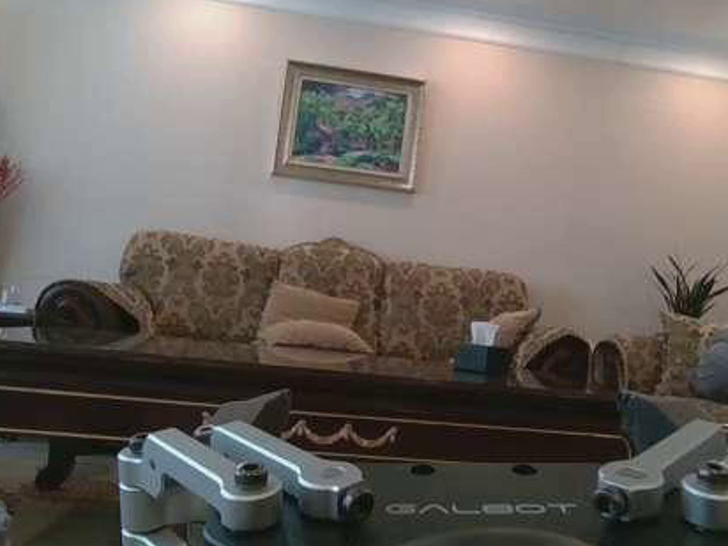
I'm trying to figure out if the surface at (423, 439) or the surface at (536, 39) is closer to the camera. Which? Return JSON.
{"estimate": "surface at (423, 439)"}
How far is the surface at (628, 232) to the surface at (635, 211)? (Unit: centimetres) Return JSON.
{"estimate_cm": 14}
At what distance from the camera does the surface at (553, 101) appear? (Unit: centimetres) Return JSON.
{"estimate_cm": 398}
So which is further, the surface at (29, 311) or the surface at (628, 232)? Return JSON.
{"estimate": "surface at (628, 232)"}
